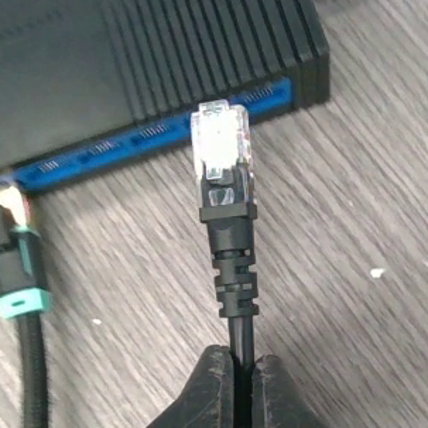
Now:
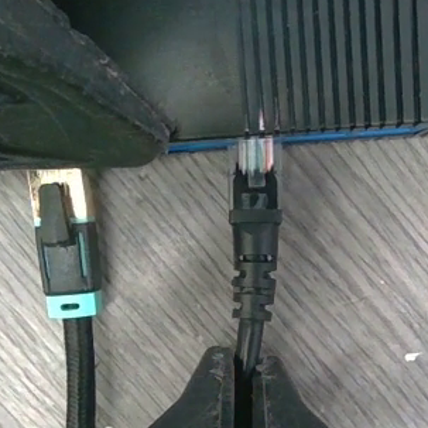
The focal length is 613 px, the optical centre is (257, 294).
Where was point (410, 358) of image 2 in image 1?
[375, 274]
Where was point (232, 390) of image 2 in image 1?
on the gripper
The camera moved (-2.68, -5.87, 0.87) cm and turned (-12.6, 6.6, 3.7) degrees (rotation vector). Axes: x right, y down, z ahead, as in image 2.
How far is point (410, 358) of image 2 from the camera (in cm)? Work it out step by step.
In image 1: (375, 274)
Lens distortion: small
Without the rotation = (375, 274) rotated by (12.6, -6.6, -3.7) degrees = (300, 132)
Parallax in y = 132 - 358 = -226 px
Pixels from centre = 132 - 294 = -162 px
Depth = (focal length * move down - pixels from centre * move ahead) / parallax = (613 * (-5.87) - (-162) * 0.87) / (-226) = (-3598.31 - (-140.94)) / (-226) = -3457.37 / (-226) = 15.3 cm
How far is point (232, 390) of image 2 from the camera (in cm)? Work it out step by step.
In image 1: it moves with the camera, so can't triangulate
Estimated depth ~ 11.5 cm
